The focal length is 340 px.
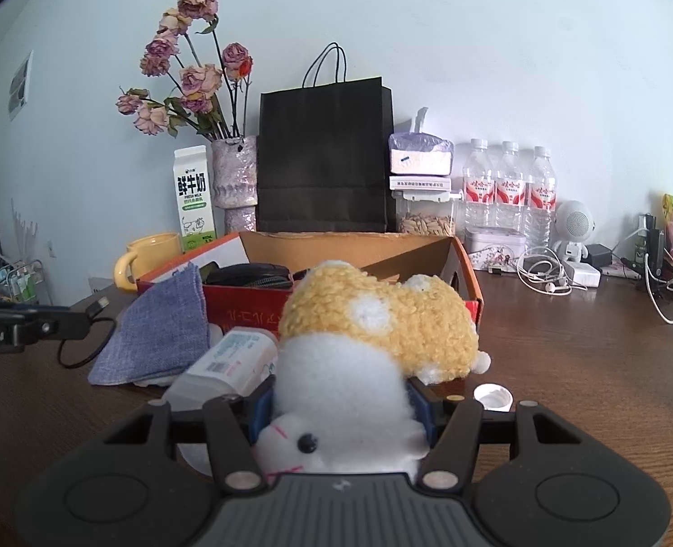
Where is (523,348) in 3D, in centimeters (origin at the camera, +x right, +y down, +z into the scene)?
(18.7, 7.2, 29.2)

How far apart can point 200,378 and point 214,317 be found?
0.135 m

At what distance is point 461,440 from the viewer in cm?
6.7

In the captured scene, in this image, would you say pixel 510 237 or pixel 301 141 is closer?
pixel 510 237

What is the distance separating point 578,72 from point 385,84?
0.412 metres

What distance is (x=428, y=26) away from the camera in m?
0.527

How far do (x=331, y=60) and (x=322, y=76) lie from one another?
0.142ft

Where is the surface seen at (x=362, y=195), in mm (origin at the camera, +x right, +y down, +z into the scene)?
(45, -137, 579)

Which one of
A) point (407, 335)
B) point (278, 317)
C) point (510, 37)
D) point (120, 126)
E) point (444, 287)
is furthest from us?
point (120, 126)

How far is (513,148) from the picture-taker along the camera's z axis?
1.756 ft

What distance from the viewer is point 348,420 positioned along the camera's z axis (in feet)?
0.303

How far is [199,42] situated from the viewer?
673mm

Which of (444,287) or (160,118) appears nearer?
(444,287)

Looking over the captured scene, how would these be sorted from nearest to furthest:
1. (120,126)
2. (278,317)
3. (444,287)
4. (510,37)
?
(444,287) → (278,317) → (510,37) → (120,126)

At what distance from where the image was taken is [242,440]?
68 millimetres

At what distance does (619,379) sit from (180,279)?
419 millimetres

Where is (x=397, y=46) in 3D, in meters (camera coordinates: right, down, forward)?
(0.120, -0.467, 0.562)

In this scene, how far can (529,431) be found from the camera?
6.5 centimetres

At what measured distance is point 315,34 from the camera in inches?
23.59

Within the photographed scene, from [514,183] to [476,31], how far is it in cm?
32.9

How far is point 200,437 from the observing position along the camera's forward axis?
81 millimetres

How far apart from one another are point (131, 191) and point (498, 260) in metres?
1.028

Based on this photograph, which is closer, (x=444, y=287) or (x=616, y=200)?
(x=444, y=287)
